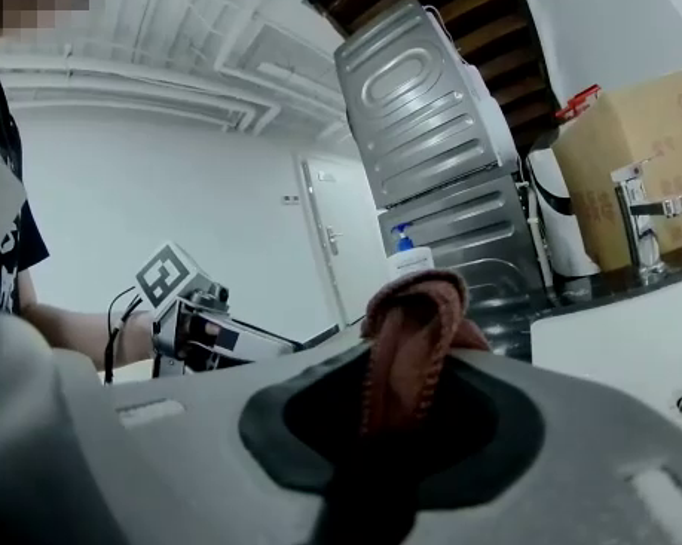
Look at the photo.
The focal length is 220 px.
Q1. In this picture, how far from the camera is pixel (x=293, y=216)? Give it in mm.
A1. 2370 mm.

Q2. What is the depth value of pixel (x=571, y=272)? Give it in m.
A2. I'd say 0.812 m.

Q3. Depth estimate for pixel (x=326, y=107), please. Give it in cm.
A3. 199.3 cm.

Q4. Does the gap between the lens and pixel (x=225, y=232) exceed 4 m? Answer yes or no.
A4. no

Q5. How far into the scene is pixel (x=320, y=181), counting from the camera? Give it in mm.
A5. About 2617 mm.

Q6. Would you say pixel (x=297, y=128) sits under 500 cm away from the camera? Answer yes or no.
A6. yes

